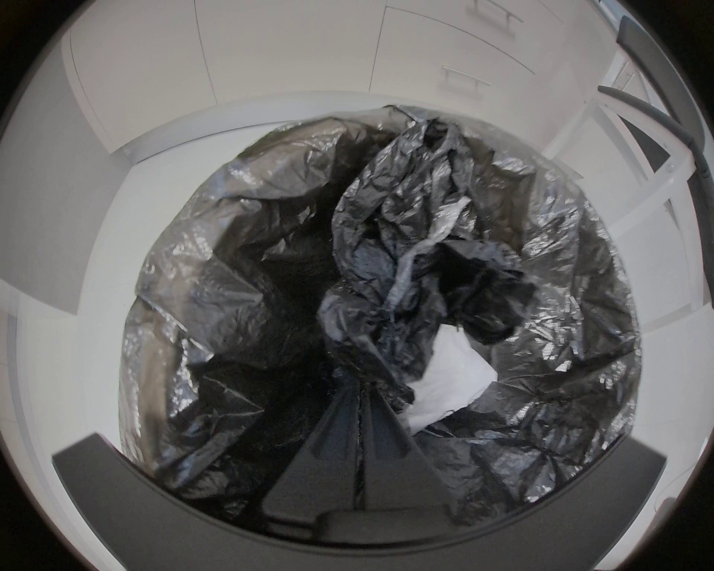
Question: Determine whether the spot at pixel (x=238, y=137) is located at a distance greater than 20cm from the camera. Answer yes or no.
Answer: Yes

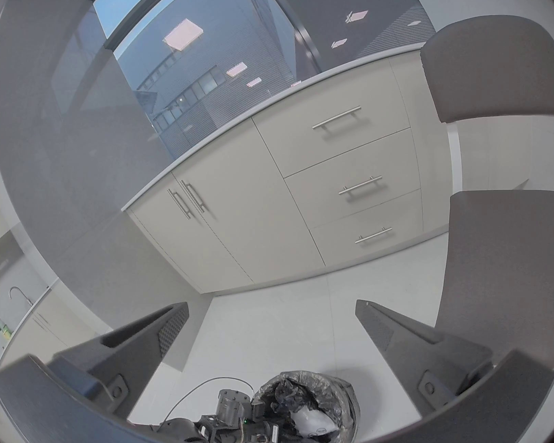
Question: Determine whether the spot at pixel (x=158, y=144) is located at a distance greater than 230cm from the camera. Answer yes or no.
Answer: No

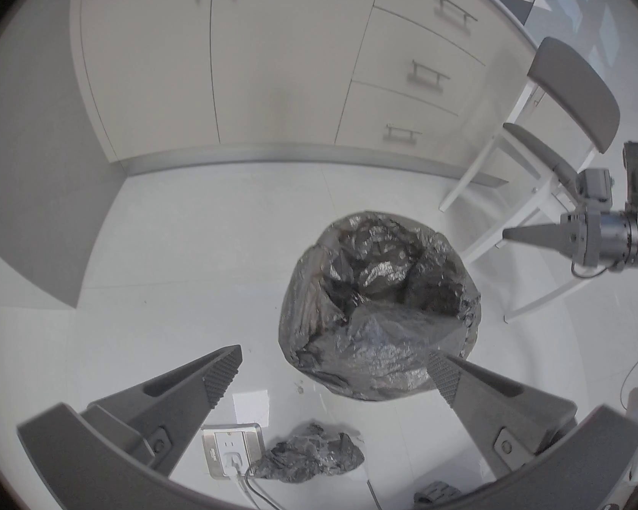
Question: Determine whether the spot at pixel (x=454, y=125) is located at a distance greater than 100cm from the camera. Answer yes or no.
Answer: No

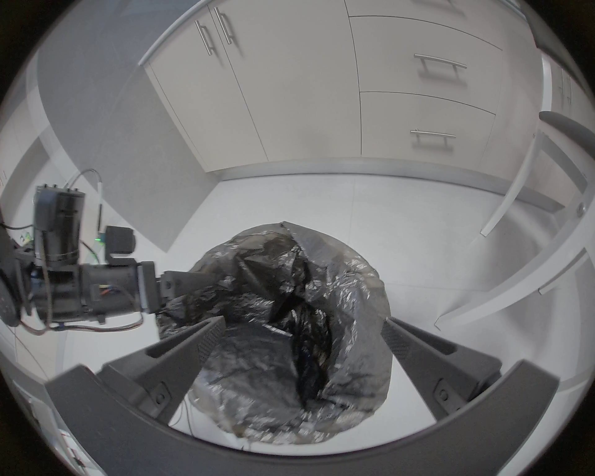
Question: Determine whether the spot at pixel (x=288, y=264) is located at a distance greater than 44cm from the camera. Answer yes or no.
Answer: No

